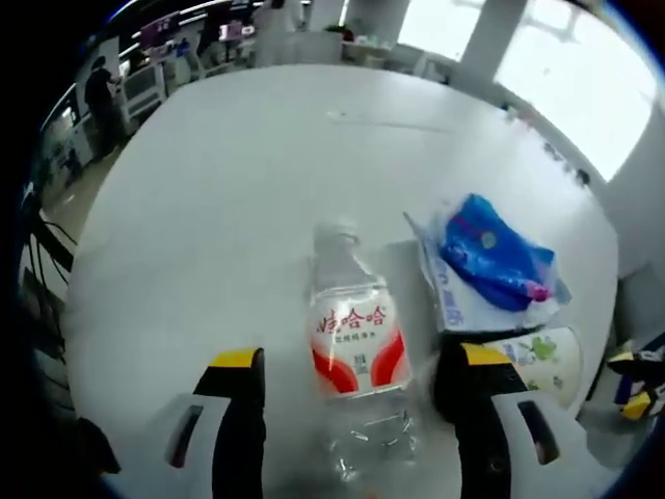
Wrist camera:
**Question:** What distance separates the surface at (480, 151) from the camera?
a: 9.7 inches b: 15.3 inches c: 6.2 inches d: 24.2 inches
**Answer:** b: 15.3 inches

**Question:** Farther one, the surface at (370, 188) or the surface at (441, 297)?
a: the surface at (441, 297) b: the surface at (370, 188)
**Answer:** b: the surface at (370, 188)

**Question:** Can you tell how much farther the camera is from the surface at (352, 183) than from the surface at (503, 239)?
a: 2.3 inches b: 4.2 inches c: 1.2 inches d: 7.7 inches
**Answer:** a: 2.3 inches

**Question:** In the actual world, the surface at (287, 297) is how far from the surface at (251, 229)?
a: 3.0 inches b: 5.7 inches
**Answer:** a: 3.0 inches

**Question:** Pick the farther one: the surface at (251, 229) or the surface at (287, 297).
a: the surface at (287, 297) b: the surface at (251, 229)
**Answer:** b: the surface at (251, 229)

